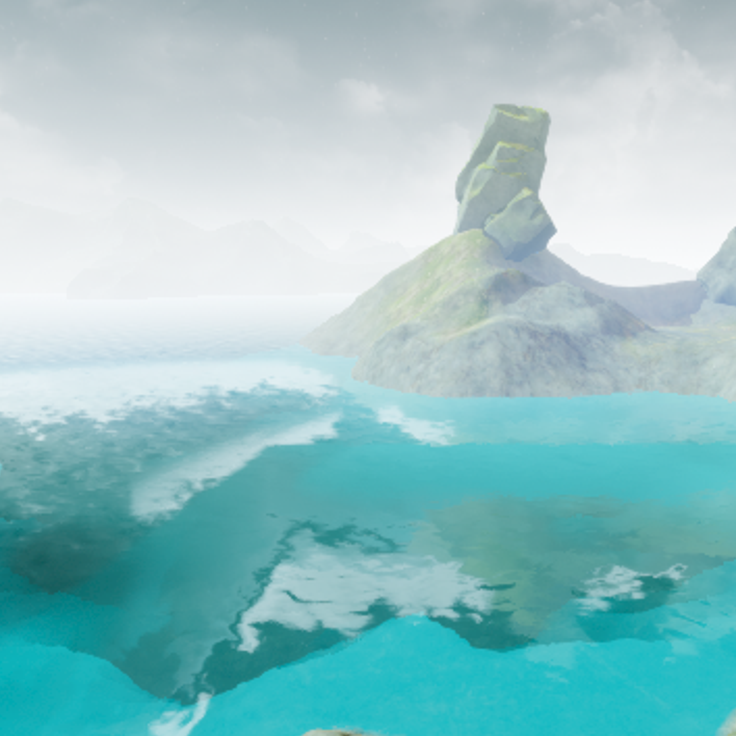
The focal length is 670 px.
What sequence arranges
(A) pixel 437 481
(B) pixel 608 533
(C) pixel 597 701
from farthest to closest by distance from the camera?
1. (A) pixel 437 481
2. (B) pixel 608 533
3. (C) pixel 597 701

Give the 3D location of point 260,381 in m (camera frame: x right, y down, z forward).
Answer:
(-10.33, 1.71, 70.15)

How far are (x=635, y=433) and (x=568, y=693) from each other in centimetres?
2767

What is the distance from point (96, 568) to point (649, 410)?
3310cm

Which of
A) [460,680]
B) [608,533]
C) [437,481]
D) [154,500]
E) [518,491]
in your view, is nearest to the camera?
[460,680]

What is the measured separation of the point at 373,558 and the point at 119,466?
1265 inches

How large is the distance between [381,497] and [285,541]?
5823mm

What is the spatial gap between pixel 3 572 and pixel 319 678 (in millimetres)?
18657

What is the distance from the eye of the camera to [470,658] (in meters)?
14.0

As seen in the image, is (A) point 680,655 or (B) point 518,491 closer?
(A) point 680,655

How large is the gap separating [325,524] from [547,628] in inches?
692

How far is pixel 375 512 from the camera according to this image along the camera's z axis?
35.6m

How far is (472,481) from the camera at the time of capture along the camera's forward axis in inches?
1452

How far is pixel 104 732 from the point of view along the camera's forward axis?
13.7m

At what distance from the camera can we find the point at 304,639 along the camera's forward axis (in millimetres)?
25530

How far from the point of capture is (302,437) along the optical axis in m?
49.1

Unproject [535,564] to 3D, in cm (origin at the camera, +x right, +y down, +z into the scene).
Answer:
(780, 921, 2951)

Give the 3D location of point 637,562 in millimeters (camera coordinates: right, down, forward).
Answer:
(11448, 8320, 26317)

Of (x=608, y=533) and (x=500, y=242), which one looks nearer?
(x=608, y=533)

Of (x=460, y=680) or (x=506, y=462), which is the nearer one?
(x=460, y=680)

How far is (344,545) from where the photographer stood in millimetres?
35206

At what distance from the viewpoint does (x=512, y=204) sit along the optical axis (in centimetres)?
6969

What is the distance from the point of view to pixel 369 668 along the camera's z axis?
1384cm
